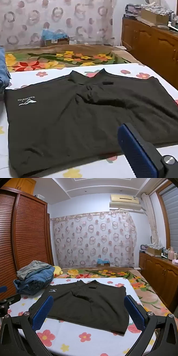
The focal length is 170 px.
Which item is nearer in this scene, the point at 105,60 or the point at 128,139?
the point at 128,139

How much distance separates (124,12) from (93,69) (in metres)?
2.002

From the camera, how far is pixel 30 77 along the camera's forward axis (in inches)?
18.14

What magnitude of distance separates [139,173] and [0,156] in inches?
9.14

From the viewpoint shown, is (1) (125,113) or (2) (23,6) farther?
(2) (23,6)

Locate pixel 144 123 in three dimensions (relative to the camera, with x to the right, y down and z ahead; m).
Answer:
(0.118, 0.072, 0.330)

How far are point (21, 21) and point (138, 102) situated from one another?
1.940 meters

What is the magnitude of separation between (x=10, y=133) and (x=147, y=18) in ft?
6.551

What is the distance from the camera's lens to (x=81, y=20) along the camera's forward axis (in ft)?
6.751

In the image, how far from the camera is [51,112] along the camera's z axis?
0.338 metres

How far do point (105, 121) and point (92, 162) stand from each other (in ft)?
0.314

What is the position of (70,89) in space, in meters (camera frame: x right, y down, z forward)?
(-0.046, 0.001, 0.421)

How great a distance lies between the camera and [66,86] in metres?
0.429

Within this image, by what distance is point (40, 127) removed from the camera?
296mm

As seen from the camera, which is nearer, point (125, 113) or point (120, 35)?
point (125, 113)

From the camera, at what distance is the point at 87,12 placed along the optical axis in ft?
6.665

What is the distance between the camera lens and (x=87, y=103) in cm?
37.2

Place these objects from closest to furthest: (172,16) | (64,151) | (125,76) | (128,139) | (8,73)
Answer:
(128,139) < (64,151) < (8,73) < (125,76) < (172,16)

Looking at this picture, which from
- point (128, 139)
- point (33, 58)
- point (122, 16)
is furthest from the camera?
point (122, 16)

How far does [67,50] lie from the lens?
143.6 cm

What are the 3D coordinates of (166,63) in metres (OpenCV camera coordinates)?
(0.845, -0.249, 1.624)

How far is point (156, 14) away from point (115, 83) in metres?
1.644

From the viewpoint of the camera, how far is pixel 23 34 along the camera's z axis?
192.2cm
